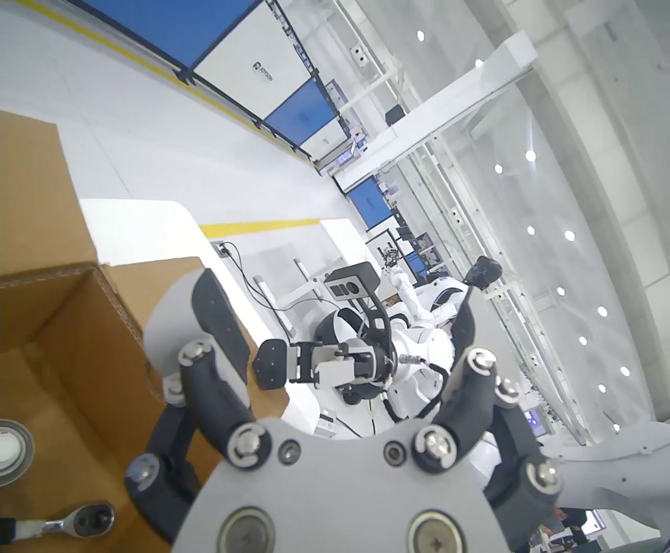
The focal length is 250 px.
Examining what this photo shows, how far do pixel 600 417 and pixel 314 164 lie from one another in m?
8.547

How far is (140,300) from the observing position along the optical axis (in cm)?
21.4

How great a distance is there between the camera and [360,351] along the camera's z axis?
282mm

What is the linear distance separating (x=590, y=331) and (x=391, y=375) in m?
7.093

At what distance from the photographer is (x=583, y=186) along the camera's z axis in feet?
13.538

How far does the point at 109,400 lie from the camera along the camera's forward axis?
0.756 feet

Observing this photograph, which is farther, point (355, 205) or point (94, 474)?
point (355, 205)

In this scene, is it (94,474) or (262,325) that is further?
(262,325)

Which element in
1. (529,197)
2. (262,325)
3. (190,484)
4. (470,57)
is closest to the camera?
(190,484)

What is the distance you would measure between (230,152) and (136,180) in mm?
1352

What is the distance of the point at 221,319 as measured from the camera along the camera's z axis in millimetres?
97

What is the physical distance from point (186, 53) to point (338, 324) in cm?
266.9

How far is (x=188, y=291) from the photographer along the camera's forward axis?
8.5cm

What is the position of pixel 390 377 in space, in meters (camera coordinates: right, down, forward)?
(0.062, 0.129, 0.315)

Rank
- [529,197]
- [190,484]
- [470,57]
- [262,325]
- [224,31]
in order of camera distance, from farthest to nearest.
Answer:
1. [529,197]
2. [470,57]
3. [224,31]
4. [262,325]
5. [190,484]

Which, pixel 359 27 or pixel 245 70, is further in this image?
pixel 359 27

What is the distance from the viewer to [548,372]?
5416mm

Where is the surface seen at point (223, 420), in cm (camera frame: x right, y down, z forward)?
(-3.0, 3.7, 6.2)

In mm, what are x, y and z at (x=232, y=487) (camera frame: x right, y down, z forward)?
(-23, 44, 50)

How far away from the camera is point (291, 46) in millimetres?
2558

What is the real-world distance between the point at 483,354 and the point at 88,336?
0.318 metres

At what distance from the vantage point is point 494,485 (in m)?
0.064

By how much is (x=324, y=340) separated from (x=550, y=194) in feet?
18.085
